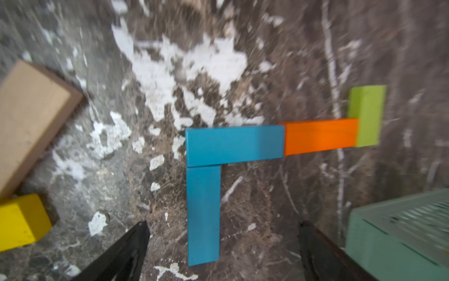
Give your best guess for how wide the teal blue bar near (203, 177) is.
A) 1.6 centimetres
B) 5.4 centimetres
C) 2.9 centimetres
C) 2.9 centimetres
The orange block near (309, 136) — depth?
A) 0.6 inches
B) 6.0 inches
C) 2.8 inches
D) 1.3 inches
B) 6.0 inches
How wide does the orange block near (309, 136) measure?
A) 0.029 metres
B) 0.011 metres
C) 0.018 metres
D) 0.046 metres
A) 0.029 metres
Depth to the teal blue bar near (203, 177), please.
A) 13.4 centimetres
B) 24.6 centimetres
A) 13.4 centimetres
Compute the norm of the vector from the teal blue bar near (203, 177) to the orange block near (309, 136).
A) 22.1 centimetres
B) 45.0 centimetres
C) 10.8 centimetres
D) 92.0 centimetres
C) 10.8 centimetres
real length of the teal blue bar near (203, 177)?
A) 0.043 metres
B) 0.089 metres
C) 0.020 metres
B) 0.089 metres
